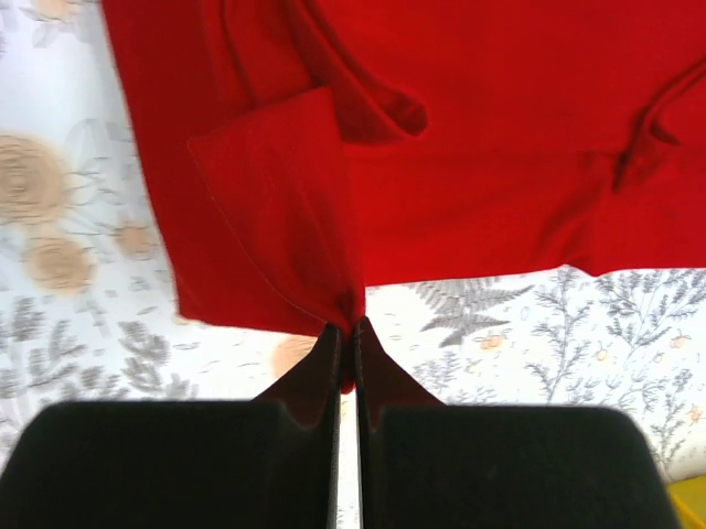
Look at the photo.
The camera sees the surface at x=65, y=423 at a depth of 1.3in.
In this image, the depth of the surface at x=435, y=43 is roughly 8.0in.
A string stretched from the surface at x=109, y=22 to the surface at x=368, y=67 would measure 4.3in.
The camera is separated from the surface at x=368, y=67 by 7.6in.
